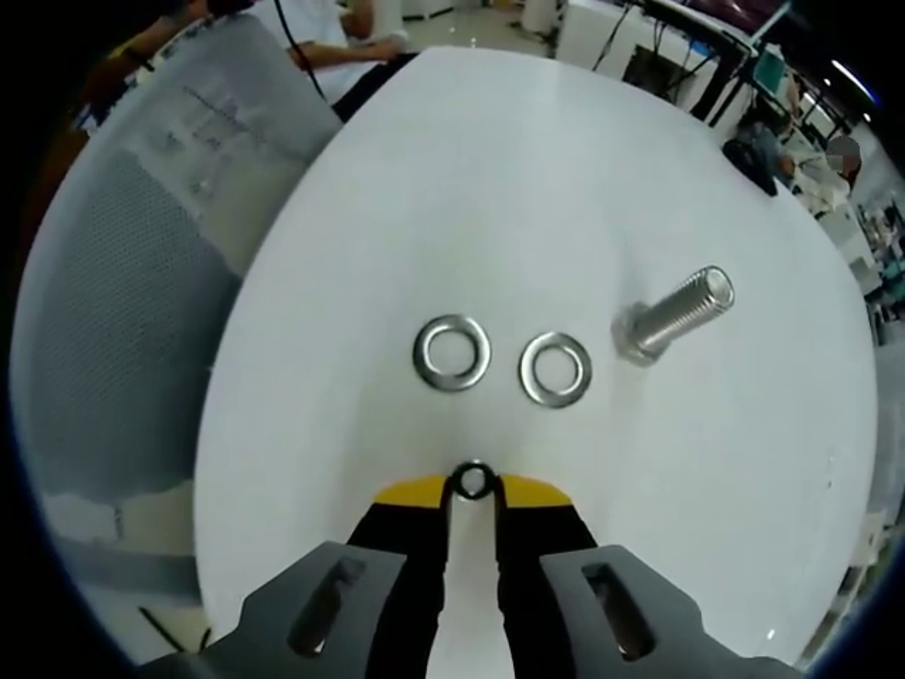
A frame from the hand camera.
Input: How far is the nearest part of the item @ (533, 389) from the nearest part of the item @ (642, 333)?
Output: 2 centimeters
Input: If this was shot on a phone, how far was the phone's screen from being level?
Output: 17 deg
